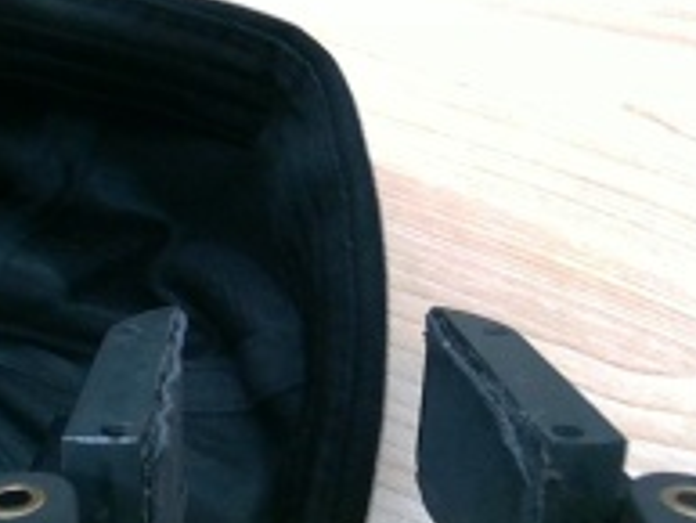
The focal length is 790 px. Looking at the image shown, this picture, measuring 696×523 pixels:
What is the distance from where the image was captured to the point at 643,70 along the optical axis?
0.27 metres

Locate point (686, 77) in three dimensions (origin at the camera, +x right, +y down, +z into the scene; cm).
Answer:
(10.5, -5.7, 26.8)

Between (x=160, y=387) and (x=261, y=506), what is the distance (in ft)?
0.27

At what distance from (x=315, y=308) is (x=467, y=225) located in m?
0.09

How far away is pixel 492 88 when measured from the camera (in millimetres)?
264

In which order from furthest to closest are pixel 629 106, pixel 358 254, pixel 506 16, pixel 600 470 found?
pixel 506 16, pixel 629 106, pixel 358 254, pixel 600 470

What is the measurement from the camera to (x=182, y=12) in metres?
0.16

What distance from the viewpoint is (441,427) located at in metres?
0.10

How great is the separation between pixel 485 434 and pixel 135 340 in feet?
0.14

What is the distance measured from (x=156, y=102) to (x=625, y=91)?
0.16m

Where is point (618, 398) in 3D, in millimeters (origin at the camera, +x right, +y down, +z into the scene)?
(62, 32, 189)

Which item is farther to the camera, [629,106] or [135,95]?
[629,106]

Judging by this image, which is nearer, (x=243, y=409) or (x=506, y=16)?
(x=243, y=409)

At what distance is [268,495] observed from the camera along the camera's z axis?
0.16 m

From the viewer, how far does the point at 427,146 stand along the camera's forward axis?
245mm

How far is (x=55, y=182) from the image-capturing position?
0.19 m

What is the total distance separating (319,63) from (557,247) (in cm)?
9.6

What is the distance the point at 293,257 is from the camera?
154mm

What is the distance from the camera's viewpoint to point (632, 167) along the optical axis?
0.24 metres

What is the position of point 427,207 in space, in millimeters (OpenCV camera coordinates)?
(21, -15, 229)

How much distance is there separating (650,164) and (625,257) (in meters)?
0.04

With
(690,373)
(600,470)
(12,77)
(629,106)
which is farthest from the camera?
(629,106)

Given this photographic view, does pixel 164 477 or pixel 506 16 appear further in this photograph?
pixel 506 16
